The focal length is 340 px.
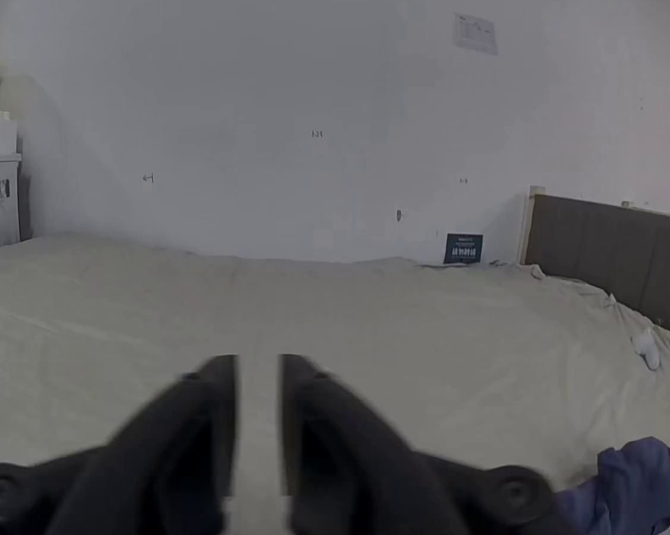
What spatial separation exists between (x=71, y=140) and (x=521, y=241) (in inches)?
77.63

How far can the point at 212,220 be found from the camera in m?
1.19

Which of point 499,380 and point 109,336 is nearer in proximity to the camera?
point 109,336

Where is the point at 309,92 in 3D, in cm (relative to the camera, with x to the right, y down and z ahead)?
(-7.2, -63.4, 111.5)

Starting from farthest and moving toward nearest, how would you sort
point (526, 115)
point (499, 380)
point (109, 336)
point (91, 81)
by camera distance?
point (526, 115), point (91, 81), point (499, 380), point (109, 336)

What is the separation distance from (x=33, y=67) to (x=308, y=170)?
4.436ft

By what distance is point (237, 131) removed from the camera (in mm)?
1117

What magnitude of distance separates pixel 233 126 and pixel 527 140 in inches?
49.27

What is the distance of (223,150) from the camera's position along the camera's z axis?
112.9 centimetres

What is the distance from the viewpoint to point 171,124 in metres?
1.07

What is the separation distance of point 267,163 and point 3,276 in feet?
3.11

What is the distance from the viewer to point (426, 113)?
3.937 ft

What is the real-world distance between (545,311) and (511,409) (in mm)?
458

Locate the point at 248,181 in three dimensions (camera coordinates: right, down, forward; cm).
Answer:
(-31.3, -31.3, 117.4)

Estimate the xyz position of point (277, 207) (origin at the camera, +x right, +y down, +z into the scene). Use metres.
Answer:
(-0.209, -0.222, 1.215)

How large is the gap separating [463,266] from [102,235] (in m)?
1.45

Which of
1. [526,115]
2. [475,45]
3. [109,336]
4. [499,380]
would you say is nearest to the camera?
[109,336]

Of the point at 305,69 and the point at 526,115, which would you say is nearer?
the point at 305,69

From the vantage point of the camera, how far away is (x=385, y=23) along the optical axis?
1.07 meters

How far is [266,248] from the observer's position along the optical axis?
1252mm

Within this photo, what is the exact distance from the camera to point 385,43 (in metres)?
1.10

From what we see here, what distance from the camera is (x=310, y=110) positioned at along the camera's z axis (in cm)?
113.5

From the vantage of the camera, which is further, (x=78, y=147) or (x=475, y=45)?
(x=475, y=45)
